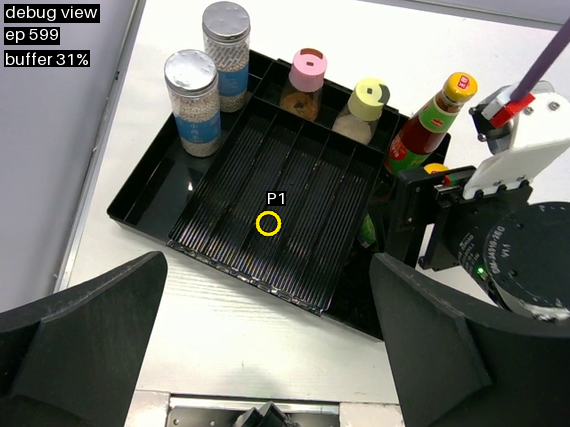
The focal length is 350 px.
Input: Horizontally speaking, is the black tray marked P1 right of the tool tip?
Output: no
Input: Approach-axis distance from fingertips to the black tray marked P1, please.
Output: The black tray marked P1: 21.5 cm.
